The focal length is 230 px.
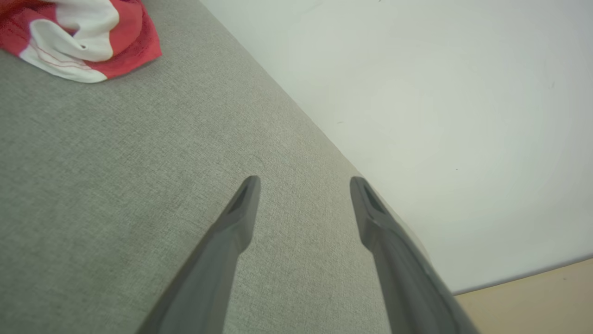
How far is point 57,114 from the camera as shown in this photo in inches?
5.14

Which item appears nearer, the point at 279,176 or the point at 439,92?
the point at 279,176

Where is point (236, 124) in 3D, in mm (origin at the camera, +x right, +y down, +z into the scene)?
(-66, -58, 247)

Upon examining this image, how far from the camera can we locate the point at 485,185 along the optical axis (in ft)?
2.551

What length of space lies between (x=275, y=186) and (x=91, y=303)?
16.9 cm

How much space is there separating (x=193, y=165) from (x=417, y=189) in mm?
807

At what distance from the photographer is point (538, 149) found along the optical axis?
0.676 metres

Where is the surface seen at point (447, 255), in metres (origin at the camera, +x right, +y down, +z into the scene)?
(0.697, 0.367, 1.033)

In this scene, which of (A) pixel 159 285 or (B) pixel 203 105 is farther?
(B) pixel 203 105

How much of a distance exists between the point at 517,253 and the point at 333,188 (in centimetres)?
121.1

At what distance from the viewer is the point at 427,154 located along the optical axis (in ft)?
2.347

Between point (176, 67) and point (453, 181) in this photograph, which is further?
point (453, 181)

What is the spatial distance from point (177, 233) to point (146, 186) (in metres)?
0.038

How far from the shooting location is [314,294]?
22.2 centimetres

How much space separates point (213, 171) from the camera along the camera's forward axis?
19.6cm

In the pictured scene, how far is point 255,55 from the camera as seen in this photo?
0.566 m

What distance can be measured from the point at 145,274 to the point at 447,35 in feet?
2.311

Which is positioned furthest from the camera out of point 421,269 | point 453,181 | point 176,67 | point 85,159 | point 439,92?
point 453,181

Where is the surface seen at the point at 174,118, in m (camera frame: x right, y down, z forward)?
(-0.105, -0.049, 0.191)

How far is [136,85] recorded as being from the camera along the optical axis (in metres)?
0.179

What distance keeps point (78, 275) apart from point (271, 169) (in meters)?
0.178

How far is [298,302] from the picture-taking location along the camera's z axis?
204 millimetres

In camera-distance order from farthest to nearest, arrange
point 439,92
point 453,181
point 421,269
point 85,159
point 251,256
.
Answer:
point 453,181
point 439,92
point 251,256
point 85,159
point 421,269
